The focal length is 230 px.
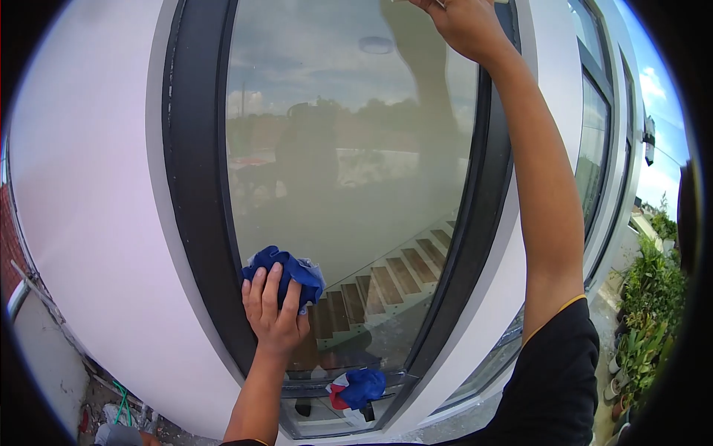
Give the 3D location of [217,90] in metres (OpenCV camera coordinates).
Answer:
(-0.140, -0.139, 0.191)

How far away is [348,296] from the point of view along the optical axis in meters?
3.471

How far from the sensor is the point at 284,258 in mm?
275

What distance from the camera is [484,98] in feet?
0.814

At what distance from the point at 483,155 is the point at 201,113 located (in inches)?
14.30

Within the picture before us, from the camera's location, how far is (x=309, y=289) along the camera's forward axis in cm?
30.2

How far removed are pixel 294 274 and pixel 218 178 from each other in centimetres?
14.9

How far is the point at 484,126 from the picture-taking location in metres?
0.262

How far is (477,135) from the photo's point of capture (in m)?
0.274

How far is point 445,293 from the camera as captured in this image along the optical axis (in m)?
0.374

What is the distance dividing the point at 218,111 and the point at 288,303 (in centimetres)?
24.8

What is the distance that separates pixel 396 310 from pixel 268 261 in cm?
301.1

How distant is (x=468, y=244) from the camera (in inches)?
13.05

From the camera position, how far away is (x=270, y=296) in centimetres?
27.4

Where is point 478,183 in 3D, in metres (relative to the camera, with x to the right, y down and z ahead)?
(0.193, -0.051, 0.296)

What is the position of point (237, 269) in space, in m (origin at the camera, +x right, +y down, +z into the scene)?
(-0.153, 0.070, 0.287)
